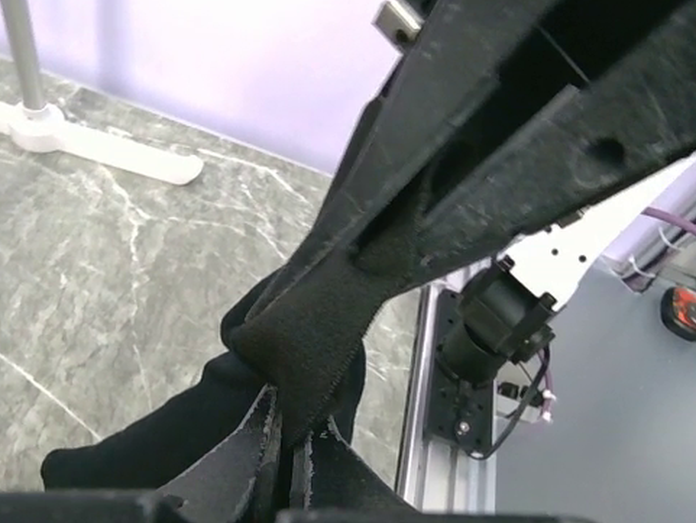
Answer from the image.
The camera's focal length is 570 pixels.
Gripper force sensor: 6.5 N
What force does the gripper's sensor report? The gripper's sensor reports a force of 6.5 N.
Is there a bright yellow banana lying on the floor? No, there is no banana on the floor.
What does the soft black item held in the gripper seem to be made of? Fabric
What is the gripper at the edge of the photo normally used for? Grasping and holding objects
side-to-side offset of the spot near (311, 329) from fingertips 0.4 cm to the right, approximately.
